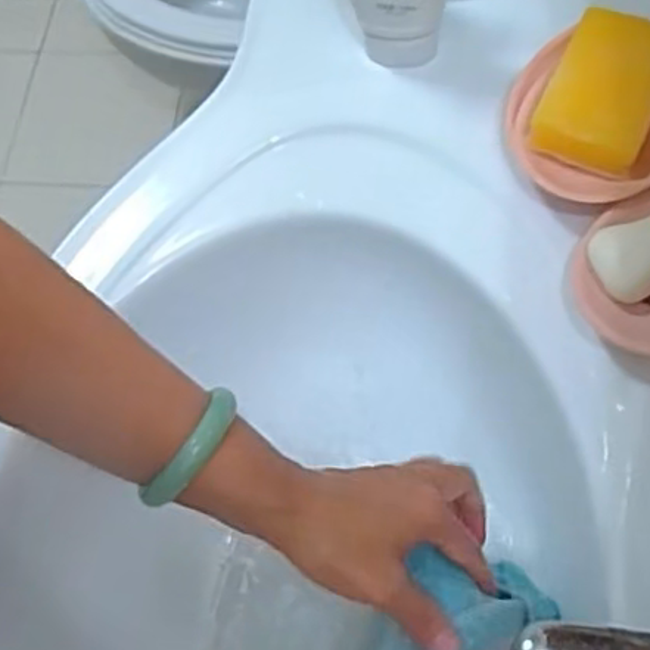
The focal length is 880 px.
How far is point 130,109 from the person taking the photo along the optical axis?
1753 mm

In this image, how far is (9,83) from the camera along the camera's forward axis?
5.702 ft

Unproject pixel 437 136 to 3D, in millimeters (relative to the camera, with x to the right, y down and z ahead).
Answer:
(78, -132, 595)

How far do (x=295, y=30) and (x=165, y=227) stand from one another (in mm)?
181

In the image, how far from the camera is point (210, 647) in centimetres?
59.4

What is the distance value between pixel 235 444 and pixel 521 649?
0.544ft

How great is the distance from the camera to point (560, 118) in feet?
1.712

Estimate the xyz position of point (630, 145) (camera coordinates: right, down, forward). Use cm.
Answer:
(18.6, -11.0, 51.2)

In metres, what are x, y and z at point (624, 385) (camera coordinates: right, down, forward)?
(0.179, 0.035, 0.518)

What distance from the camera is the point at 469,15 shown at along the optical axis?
0.634 meters

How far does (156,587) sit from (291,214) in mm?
253

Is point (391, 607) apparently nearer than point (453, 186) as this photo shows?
Yes

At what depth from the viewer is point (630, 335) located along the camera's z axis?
0.501 m

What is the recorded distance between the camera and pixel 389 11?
562 millimetres

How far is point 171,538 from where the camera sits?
60.0 cm

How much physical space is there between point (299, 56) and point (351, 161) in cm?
10.1

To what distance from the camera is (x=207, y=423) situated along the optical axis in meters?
0.451

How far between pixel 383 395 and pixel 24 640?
0.264 metres

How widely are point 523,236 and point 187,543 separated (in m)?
0.295
